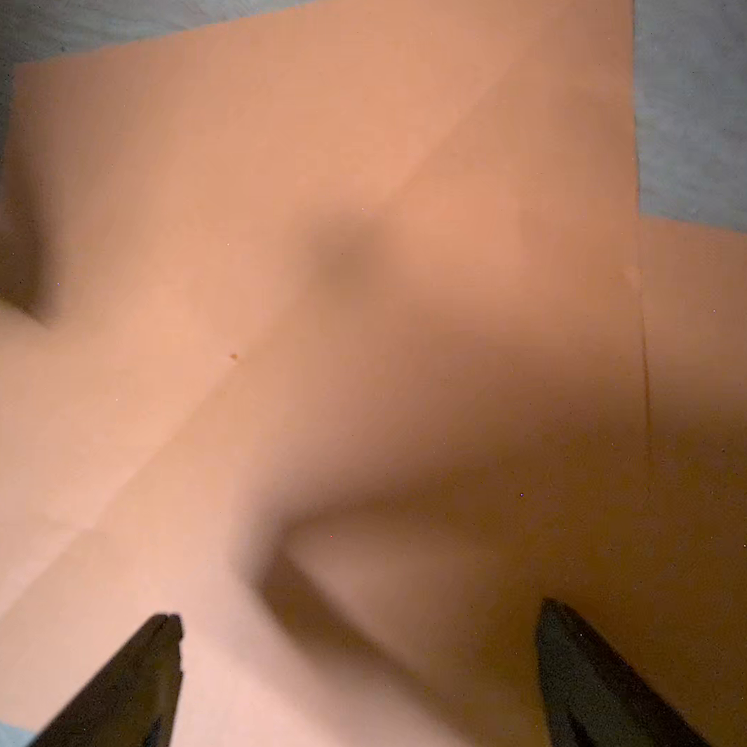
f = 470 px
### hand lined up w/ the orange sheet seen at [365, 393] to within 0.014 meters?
No

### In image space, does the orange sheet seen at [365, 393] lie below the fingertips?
No

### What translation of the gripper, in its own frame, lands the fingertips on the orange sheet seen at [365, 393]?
Right 0.003 meters, up 0.032 meters, forward 0.037 meters

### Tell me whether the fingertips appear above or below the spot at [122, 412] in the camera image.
Below

